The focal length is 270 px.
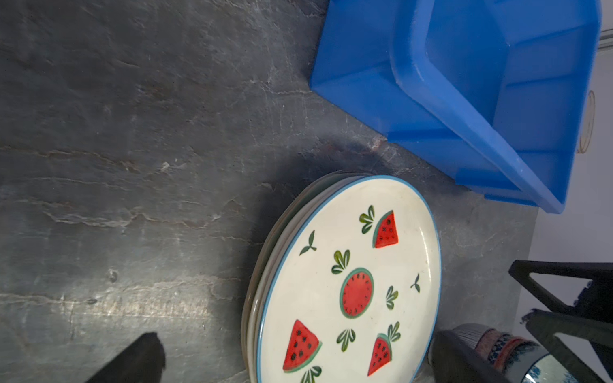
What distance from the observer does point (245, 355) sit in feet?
0.598

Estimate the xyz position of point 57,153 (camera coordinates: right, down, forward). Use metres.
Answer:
(-0.123, -0.017, 0.128)

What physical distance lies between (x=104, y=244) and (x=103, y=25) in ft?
0.353

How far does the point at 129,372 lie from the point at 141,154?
0.365 feet

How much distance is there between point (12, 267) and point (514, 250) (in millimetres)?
733

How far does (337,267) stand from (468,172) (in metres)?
0.211

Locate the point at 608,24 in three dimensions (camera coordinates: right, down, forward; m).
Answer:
(0.673, -0.349, 0.654)

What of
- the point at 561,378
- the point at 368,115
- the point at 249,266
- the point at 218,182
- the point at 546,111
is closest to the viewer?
the point at 218,182

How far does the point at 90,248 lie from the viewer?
140 mm

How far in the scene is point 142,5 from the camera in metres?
0.144

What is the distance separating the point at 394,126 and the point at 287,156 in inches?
3.95

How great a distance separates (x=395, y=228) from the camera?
0.257 metres

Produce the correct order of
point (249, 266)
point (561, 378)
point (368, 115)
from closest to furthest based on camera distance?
point (249, 266) < point (368, 115) < point (561, 378)

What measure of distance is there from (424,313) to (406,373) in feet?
0.189

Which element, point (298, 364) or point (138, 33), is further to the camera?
point (298, 364)

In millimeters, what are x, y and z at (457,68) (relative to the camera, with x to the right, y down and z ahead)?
(184, -141, 348)

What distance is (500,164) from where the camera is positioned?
9.13 inches

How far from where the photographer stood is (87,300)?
0.465 ft

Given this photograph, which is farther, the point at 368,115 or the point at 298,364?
the point at 368,115

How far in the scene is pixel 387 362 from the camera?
269 mm

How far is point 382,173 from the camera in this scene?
0.288 metres

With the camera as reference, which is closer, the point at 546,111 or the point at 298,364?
the point at 298,364

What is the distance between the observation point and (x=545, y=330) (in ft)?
0.644
